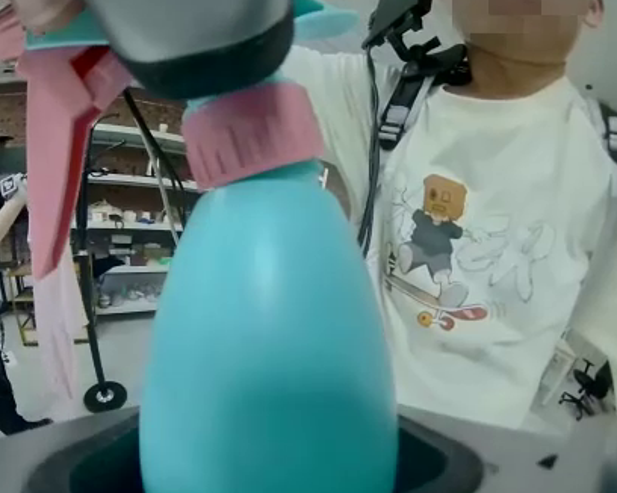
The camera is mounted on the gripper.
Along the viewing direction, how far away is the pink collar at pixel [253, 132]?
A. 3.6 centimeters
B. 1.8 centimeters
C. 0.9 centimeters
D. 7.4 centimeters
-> D. 7.4 centimeters
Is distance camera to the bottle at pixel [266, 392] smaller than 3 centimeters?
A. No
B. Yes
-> A. No
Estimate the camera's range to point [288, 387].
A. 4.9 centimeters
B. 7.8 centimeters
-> A. 4.9 centimeters
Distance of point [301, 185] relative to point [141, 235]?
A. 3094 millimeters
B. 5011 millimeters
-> A. 3094 millimeters
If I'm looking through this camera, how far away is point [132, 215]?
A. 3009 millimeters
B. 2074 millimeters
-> B. 2074 millimeters
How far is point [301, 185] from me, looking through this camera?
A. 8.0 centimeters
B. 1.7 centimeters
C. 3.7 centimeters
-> A. 8.0 centimeters
